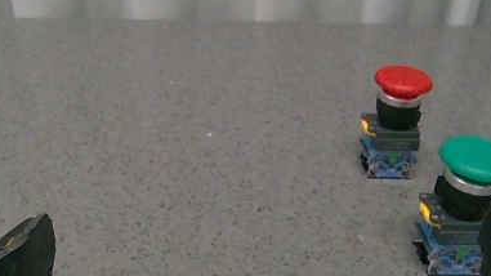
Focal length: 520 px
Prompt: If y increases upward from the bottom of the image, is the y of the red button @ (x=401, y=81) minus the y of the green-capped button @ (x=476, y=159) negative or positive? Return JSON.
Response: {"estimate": "positive"}

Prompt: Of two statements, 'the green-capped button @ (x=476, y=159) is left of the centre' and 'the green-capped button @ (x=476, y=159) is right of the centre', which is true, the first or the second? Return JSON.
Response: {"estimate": "the second"}

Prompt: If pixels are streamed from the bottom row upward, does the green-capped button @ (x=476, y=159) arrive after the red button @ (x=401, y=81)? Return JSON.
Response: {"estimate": "no"}

